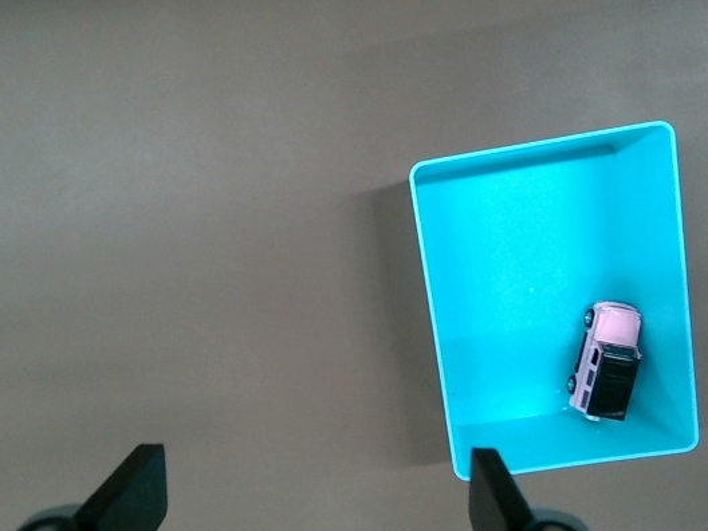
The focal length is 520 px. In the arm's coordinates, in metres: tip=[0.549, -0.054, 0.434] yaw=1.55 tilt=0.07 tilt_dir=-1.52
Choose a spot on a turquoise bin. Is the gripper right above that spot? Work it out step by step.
Turquoise bin: pixel (514, 294)
Spot straight below the gripper: (368, 285)
Gap right in the image ≈ 0.151 m
Gap up in the image ≈ -0.012 m
Image right, in the arm's axes = (cos(yaw), sin(yaw)) = (cos(1.55), sin(1.55)) = (0.021, 1.000)
Image up, in the arm's axes = (-sin(yaw), cos(yaw)) = (-1.000, 0.021)
Move = gap right × image right + gap up × image up = 0.151 × (0.021, 1.000) + (-0.012) × (-1.000, 0.021) = (0.015, 0.151) m
Goal = tip + move = (0.549, -0.054) + (0.015, 0.151) = (0.564, 0.097) m
Length of the move = √(0.015² + 0.151²) = 0.152 m
Lined up (within 0.02 m)? 0.152 ≥ 0.02, so no
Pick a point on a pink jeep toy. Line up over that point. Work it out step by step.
Pink jeep toy: pixel (608, 361)
Spot straight below the gripper: (368, 285)
Gap right in the image ≈ 0.227 m
Gap up in the image ≈ -0.067 m
Image right, in the arm's axes = (cos(yaw), sin(yaw)) = (cos(1.55), sin(1.55)) = (0.021, 1.000)
Image up, in the arm's axes = (-sin(yaw), cos(yaw)) = (-1.000, 0.021)
Move = gap right × image right + gap up × image up = 0.227 × (0.021, 1.000) + (-0.067) × (-1.000, 0.021) = (0.072, 0.226) m
Goal = tip + move = (0.549, -0.054) + (0.072, 0.226) = (0.621, 0.172) m
Length of the move = √(0.072² + 0.226²) = 0.237 m
Lined up to begin with (within 0.02 m)? 0.237 ≥ 0.02, so no
